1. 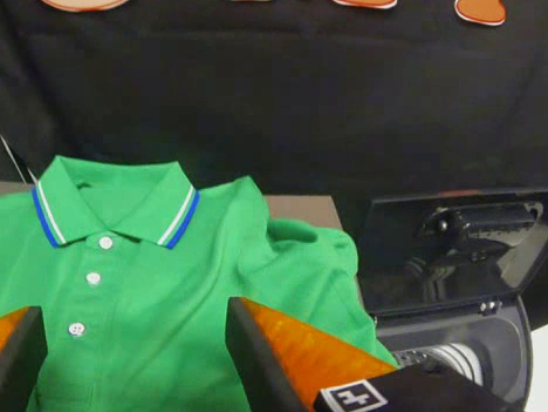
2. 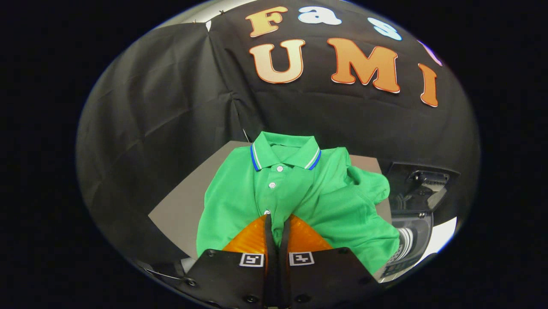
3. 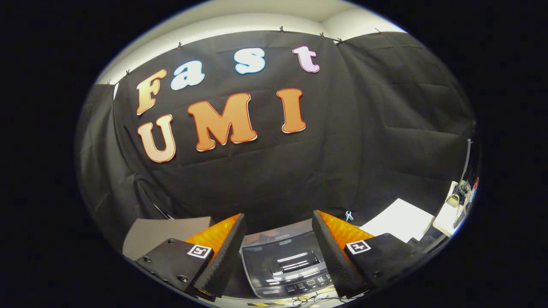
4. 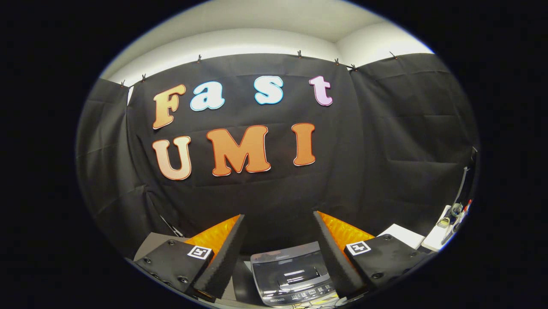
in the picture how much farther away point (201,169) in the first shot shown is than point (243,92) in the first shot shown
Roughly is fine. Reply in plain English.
Taking point (243,92) in the first shot shown as the reference, point (201,169) in the first shot shown is farther away by 5 inches.
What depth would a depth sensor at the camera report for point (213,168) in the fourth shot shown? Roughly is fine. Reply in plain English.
Along the camera's viewing axis, point (213,168) in the fourth shot shown is 33 inches out.
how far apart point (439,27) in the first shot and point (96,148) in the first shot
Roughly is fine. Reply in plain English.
The distance of point (439,27) in the first shot from point (96,148) in the first shot is about 37 inches.
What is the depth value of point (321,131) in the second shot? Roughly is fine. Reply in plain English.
Along the camera's viewing axis, point (321,131) in the second shot is 31 inches out.
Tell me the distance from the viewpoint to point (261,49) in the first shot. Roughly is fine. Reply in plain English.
Point (261,49) in the first shot lies at roughly 29 inches from the camera.
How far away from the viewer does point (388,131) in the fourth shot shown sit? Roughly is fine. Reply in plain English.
The estimated depth of point (388,131) in the fourth shot shown from the camera is 31 inches.
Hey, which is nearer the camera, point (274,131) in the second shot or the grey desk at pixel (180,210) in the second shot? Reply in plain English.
Checking point (274,131) in the second shot against the grey desk at pixel (180,210) in the second shot, the one with less depth is the grey desk at pixel (180,210) in the second shot.
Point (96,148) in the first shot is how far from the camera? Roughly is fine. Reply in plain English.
The estimated depth of point (96,148) in the first shot from the camera is 36 inches.
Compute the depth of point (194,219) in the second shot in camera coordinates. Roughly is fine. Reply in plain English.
The range from the camera to point (194,219) in the second shot is 7 inches.
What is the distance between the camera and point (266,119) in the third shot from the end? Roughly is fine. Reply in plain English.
The camera depth at point (266,119) in the third shot from the end is 36 inches.
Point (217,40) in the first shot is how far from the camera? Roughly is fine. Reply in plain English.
The distance between the lens and point (217,40) in the first shot is 29 inches.
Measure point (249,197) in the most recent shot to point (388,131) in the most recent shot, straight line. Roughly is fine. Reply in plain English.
The estimated distance from point (388,131) in the most recent shot to point (249,197) in the most recent shot is 46 inches.
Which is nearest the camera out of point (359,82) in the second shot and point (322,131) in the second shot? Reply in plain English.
Between point (322,131) in the second shot and point (359,82) in the second shot, the nearer to the camera turns out to be point (359,82) in the second shot.
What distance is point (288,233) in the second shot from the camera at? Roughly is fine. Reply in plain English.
Point (288,233) in the second shot sits 4 inches from the camera.
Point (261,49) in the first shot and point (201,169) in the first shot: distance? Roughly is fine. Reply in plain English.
The Euclidean distance from point (261,49) in the first shot to point (201,169) in the first shot measures 15 inches.
